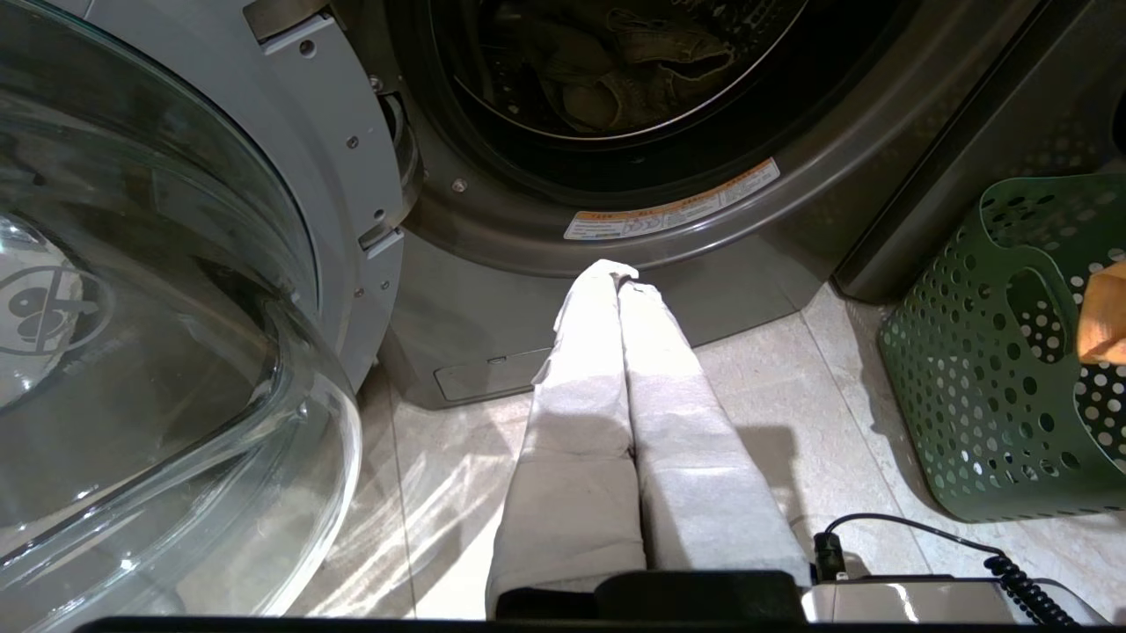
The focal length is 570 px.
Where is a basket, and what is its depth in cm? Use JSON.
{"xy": [1014, 416], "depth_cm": 62.2}
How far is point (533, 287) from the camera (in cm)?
61.6
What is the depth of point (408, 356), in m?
0.68
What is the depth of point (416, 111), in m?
0.43
